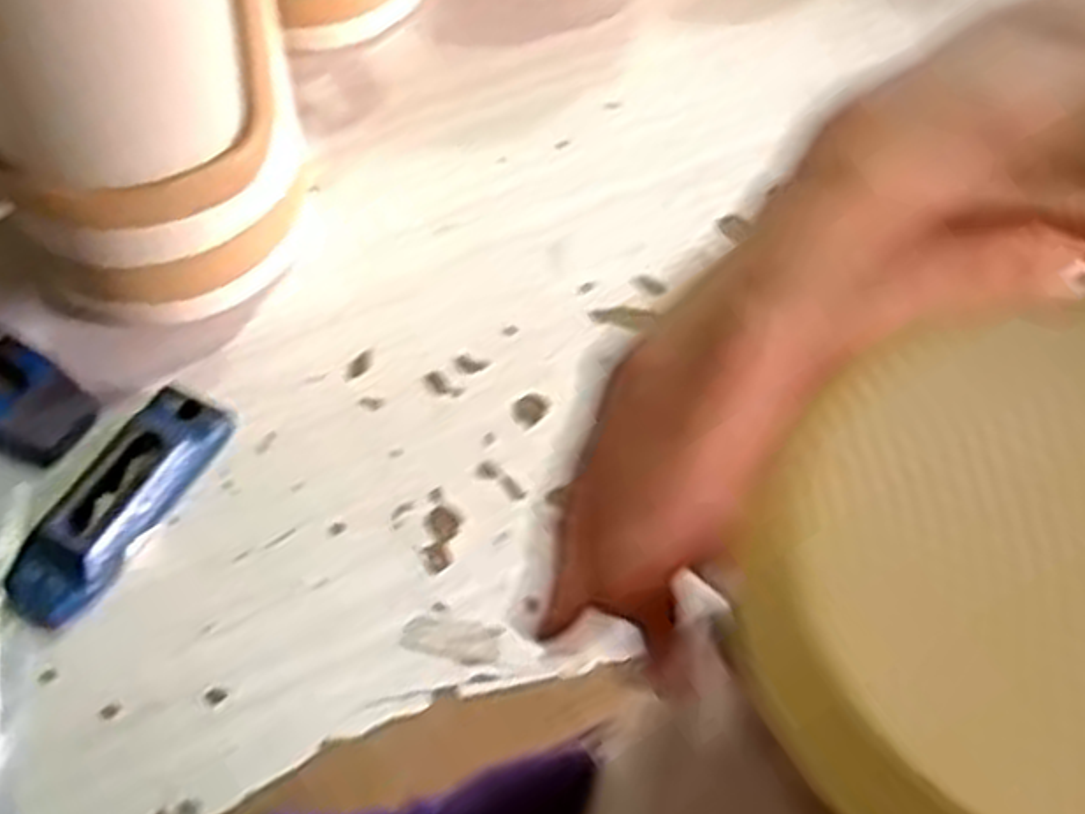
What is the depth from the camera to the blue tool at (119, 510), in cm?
64.1
